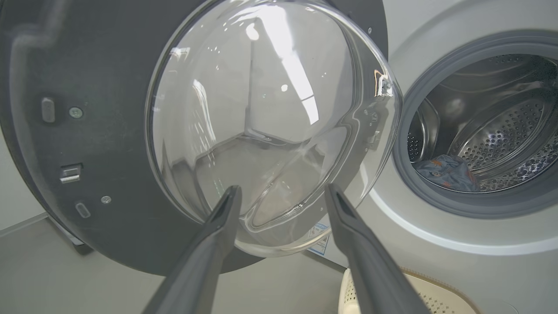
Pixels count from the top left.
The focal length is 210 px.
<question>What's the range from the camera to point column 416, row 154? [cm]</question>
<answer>Estimated at 61.0 cm.</answer>
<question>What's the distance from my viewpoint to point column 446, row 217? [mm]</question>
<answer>Roughly 395 mm.</answer>
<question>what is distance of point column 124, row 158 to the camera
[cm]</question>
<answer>The camera is 15.6 cm from point column 124, row 158.</answer>
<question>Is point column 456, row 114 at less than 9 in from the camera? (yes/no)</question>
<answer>No.</answer>
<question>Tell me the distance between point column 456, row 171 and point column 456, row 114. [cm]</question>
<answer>I get 16.6 cm.</answer>
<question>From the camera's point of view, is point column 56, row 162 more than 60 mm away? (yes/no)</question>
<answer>Yes.</answer>
